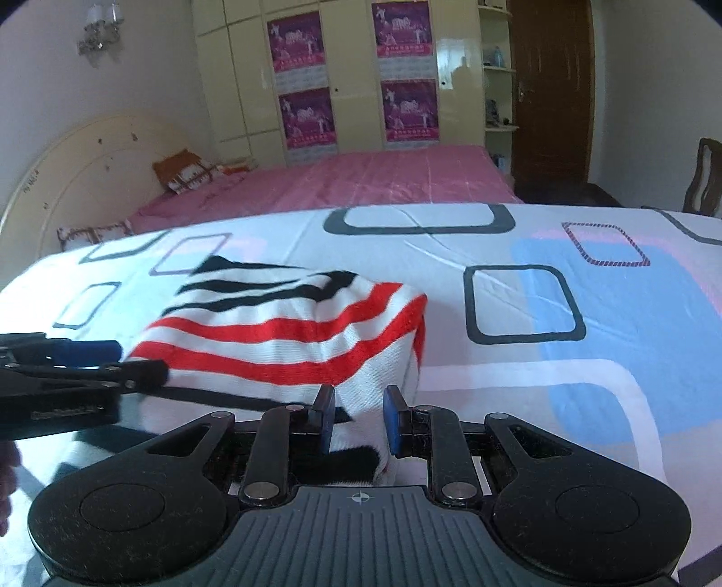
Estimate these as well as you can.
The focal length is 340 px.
How far into the scene is the sheet at pixel (542,384), counting from the camera? Report lengths in cm. Answer in a sentence.
Answer: The distance between the lens and the sheet at pixel (542,384) is 21.0 cm.
How far into the scene is the point at (575,93), counting from the camera? Report lengths in cm. Answer in a sentence.
Answer: The distance between the lens and the point at (575,93) is 203.2 cm.
How far into the scene is the garment at pixel (280,334), counting from the camera? Report lengths in cm. Answer in a sentence.
Answer: The distance between the lens and the garment at pixel (280,334) is 22.4 cm.
